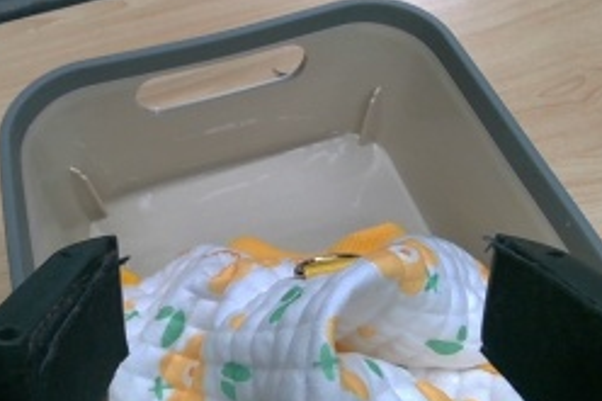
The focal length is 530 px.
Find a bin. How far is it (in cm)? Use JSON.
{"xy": [302, 127], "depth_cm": 29.3}
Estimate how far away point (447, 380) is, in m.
0.180
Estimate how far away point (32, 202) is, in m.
0.208
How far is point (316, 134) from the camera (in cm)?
30.1
